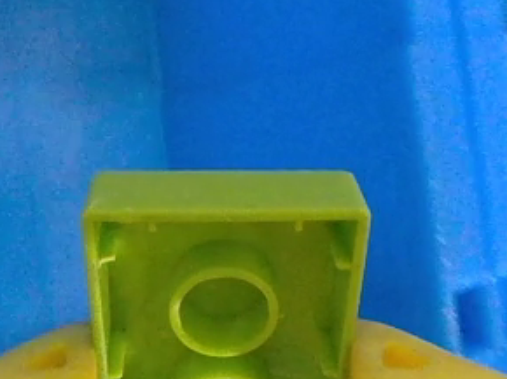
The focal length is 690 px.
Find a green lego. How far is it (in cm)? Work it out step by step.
Position in the image: (224, 275)
Edge pixels: (97, 347), (348, 347)
Apparent size = 348 - 97 = 251 px
Physical size: about 2.9 cm
Distance from the camera = focal length * physical size / apparent size = 690 * 2.9 / 251 = 8.0 cm
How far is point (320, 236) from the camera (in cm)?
7.9
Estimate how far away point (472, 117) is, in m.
0.114
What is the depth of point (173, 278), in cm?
8.0
